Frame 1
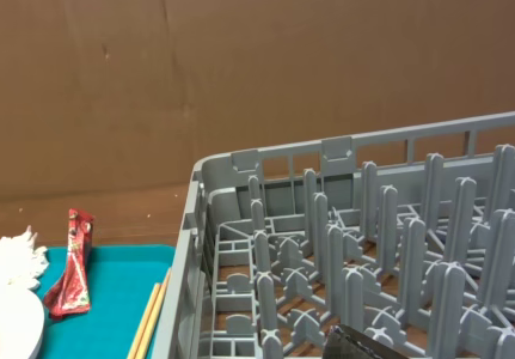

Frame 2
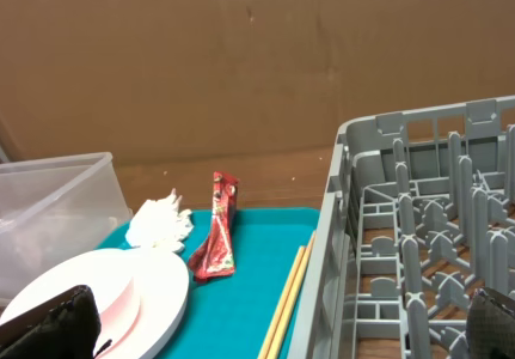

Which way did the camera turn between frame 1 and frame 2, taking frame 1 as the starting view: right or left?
Left

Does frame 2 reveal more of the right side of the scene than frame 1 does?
No

